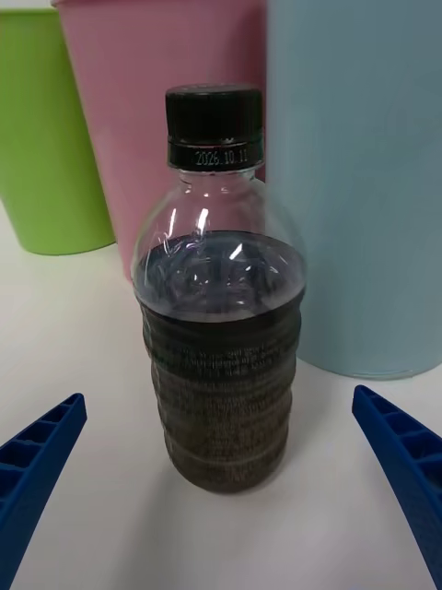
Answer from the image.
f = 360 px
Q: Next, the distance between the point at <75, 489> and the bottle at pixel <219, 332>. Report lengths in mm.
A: Approximately 141 mm
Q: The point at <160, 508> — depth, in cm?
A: Approximately 18.5 cm
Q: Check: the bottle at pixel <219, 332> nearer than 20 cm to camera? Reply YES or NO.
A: YES
